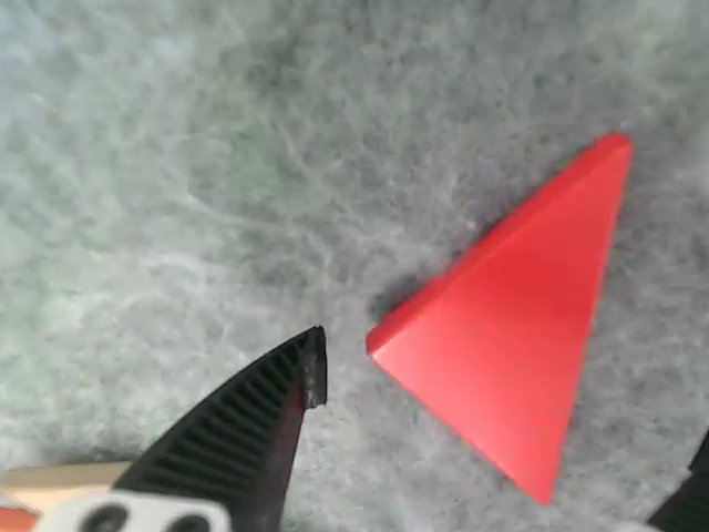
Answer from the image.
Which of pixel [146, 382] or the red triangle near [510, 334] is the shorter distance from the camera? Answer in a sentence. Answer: Looking at pixel [146, 382] and the red triangle near [510, 334], the camera sits closer to the red triangle near [510, 334].
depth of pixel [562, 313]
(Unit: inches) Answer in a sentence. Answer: In this image, the depth of pixel [562, 313] is roughly 4.4 inches.
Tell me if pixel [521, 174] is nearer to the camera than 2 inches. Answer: no
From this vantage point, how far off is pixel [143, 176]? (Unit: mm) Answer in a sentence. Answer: Seen from the camera, pixel [143, 176] lies at a depth of 112 millimetres.
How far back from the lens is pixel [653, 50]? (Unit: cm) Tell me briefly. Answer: Looking through the camera, pixel [653, 50] is about 9.6 centimetres away.
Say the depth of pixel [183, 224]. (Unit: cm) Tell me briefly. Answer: The range from the camera to pixel [183, 224] is 11.7 centimetres.
